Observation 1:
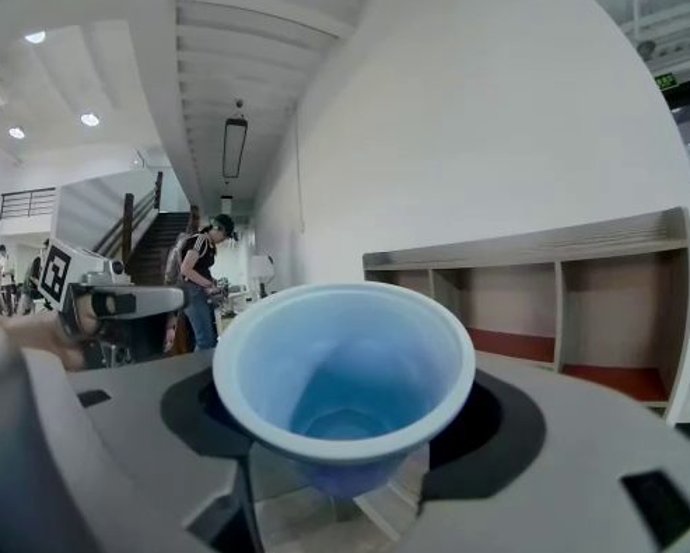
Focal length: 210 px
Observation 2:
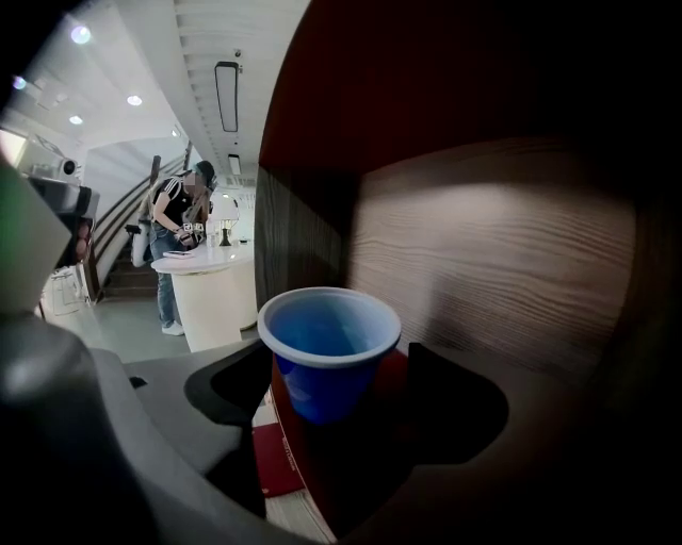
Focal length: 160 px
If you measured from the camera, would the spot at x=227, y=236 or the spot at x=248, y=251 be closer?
the spot at x=248, y=251
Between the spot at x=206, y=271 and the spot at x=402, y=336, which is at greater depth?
the spot at x=206, y=271
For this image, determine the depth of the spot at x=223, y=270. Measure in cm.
62.6 centimetres
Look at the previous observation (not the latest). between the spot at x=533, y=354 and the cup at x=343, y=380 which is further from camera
the spot at x=533, y=354
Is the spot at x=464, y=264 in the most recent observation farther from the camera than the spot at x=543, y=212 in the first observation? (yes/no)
no
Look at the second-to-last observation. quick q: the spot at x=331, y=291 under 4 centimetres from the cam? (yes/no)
no
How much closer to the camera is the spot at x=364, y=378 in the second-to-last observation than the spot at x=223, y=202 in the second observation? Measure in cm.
87.5 centimetres
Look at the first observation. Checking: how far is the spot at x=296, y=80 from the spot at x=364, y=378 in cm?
217.1 centimetres
